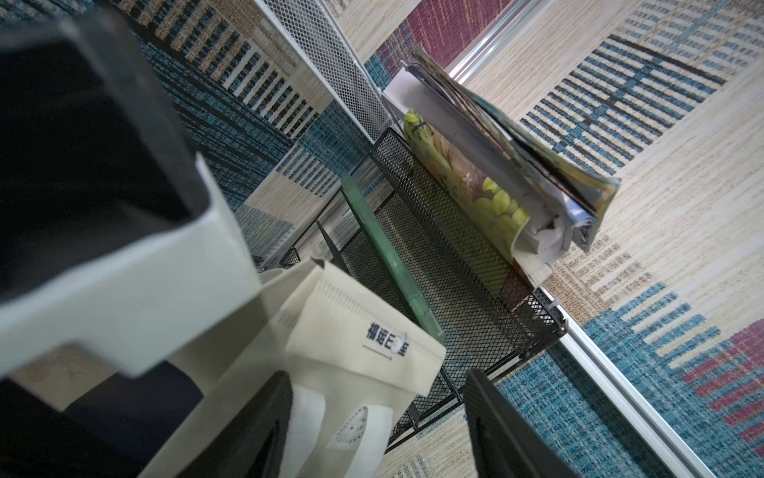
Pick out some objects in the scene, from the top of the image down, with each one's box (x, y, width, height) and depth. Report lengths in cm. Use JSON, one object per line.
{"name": "magazine", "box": [407, 47, 213, 204], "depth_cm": 18.3}
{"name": "green plastic strip", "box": [341, 175, 104, 169], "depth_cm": 31.0}

